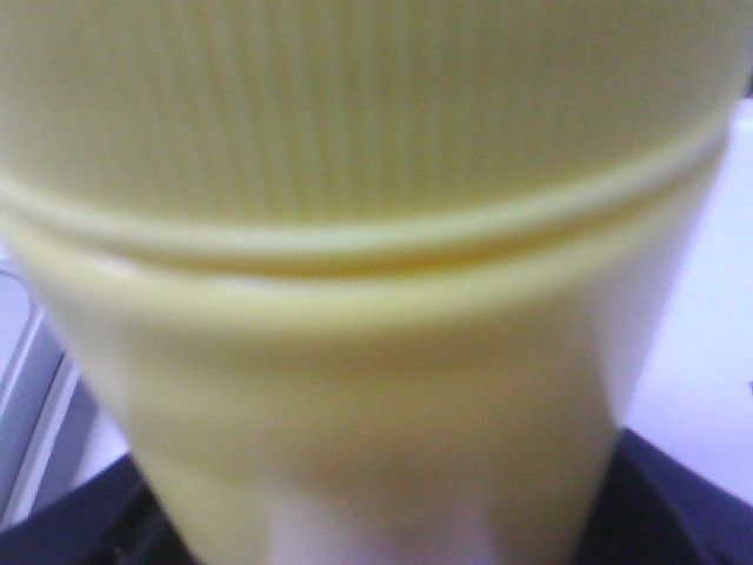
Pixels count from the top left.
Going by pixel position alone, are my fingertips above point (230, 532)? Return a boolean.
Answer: true
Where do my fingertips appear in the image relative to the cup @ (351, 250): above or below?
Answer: below
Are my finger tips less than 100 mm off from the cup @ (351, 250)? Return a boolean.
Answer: true
